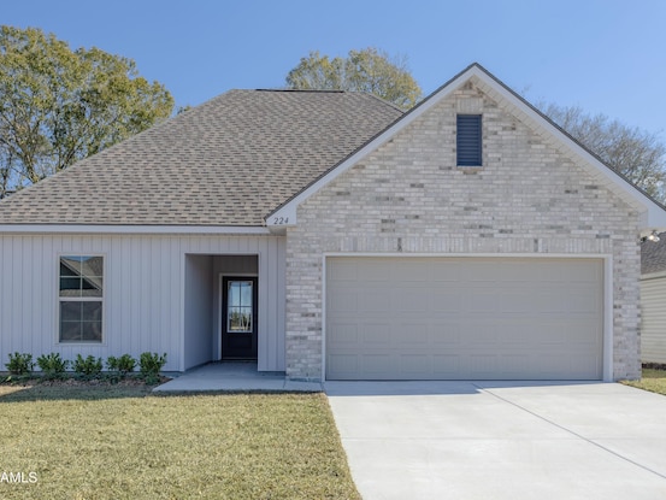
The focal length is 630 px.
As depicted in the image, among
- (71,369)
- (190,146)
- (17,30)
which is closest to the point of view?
(71,369)

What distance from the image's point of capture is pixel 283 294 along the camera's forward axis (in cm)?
1244

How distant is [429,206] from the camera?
11.3 m

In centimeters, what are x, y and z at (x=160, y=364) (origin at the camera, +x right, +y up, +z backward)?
(-323, -215, -1176)

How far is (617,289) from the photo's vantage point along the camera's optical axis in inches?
451

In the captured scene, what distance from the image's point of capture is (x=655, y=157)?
30.4 meters

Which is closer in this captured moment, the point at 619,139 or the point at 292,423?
the point at 292,423

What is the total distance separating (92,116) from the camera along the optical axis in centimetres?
3161

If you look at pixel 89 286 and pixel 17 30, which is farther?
pixel 17 30

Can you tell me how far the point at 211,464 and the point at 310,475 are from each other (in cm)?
99

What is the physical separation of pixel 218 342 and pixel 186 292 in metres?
3.39

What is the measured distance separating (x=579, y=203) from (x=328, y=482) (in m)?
7.96

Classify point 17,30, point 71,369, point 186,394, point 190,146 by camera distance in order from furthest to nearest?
point 17,30, point 190,146, point 71,369, point 186,394

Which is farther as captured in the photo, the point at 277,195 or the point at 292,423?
the point at 277,195

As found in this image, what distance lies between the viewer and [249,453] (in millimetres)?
6288

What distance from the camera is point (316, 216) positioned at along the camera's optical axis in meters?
11.2

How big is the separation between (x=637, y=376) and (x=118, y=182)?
10888 mm

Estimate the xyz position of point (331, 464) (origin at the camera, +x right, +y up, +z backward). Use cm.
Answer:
(-1, -201, -592)

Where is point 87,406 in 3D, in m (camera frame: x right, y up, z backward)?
(-3.48, -2.22, -8.86)

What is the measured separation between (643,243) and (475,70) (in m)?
15.0

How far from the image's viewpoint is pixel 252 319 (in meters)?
15.6

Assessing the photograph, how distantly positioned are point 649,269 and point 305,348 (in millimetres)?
12528

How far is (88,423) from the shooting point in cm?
771
